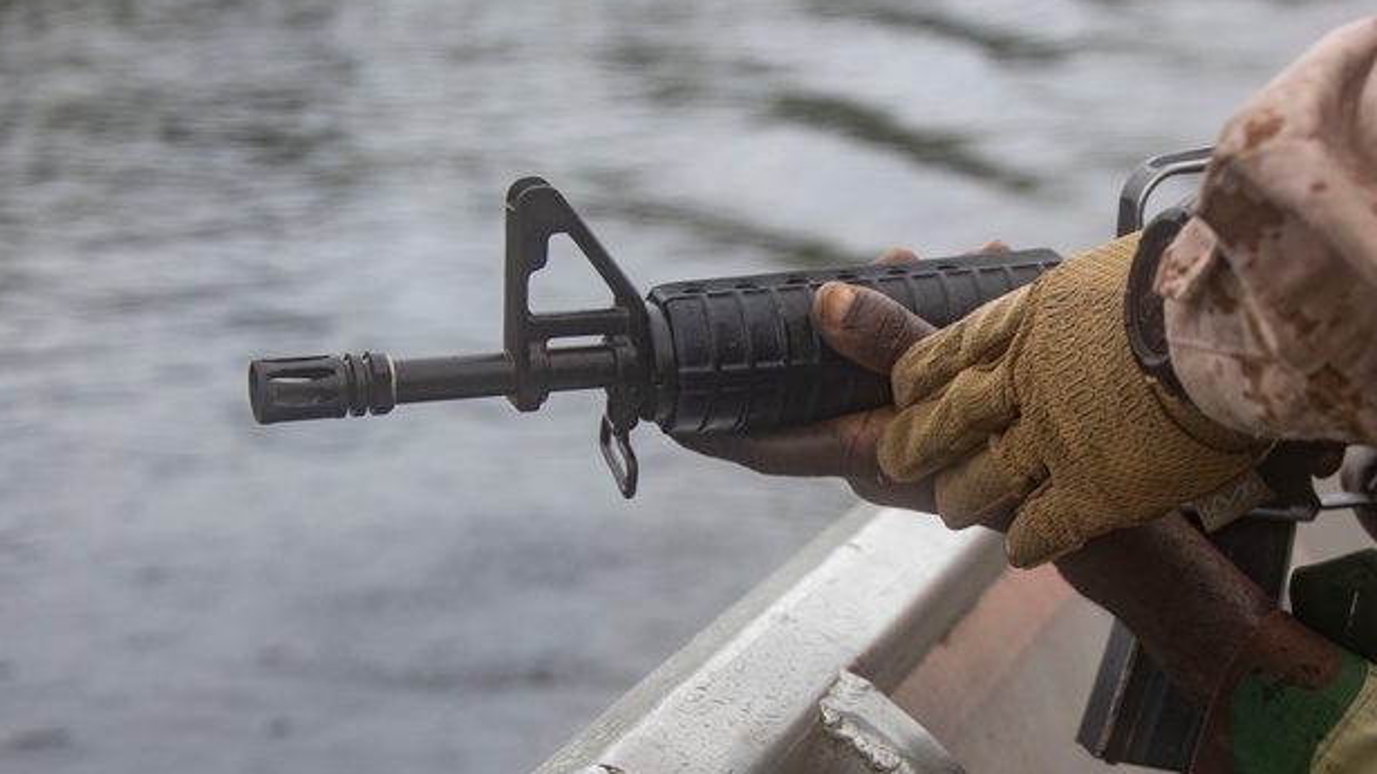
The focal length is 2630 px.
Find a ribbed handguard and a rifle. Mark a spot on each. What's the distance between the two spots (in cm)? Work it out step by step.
Ribbed handguard: pixel (782, 350), depth: about 110.4 cm
Rifle: pixel (816, 383), depth: about 111.2 cm
Difference in the image plane: about 1.9 cm
Depth difference = 111.2 - 110.4 = 0.8 cm
Distance = sqrt(difference in the image plane^2 + depth difference^2) = sqrt(1.9^2 + 0.8^2) = 2.1 cm
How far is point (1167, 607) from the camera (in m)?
1.065
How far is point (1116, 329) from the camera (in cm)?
100.1
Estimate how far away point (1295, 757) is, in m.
1.017
